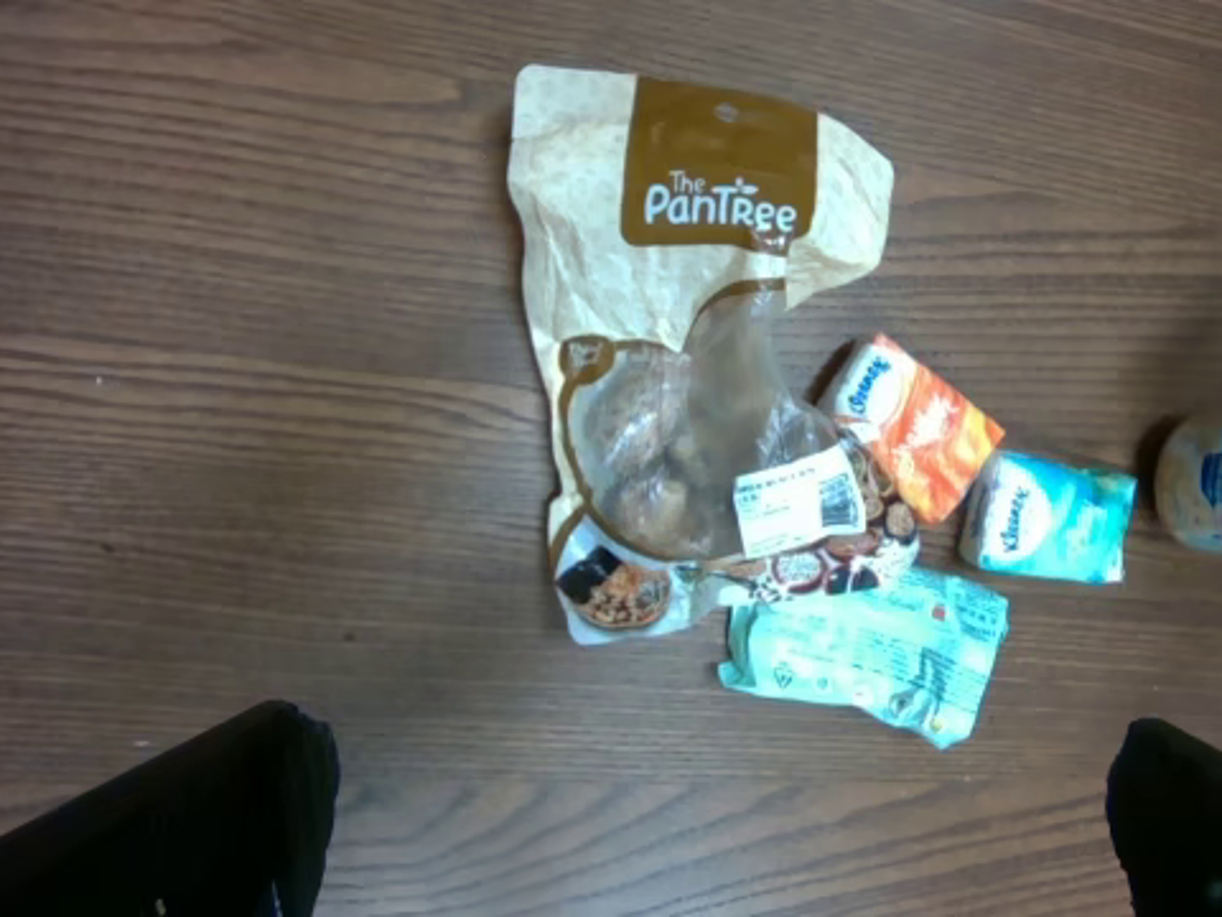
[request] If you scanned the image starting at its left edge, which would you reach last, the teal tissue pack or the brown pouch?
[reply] The teal tissue pack
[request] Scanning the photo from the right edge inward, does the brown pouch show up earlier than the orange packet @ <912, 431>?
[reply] No
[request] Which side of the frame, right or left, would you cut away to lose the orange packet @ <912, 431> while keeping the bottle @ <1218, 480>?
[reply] Left
